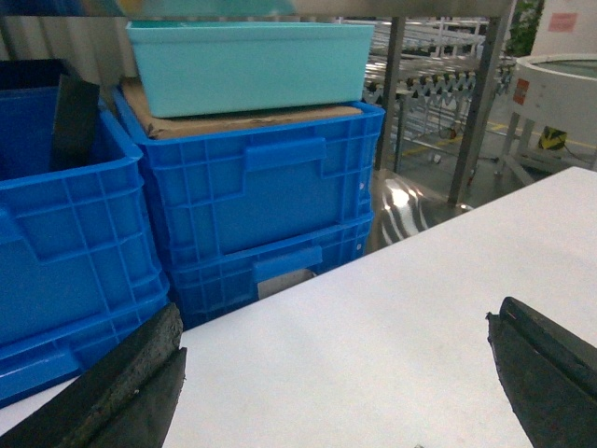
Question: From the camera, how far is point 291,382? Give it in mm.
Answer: Estimated at 377 millimetres.

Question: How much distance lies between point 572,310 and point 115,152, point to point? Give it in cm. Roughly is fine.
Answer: Estimated: 57 centimetres.

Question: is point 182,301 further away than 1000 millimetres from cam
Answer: no

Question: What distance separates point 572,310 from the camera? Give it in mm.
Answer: 474 millimetres from the camera.

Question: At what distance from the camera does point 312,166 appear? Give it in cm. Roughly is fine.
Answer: Roughly 49 centimetres.

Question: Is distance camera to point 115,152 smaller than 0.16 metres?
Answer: no

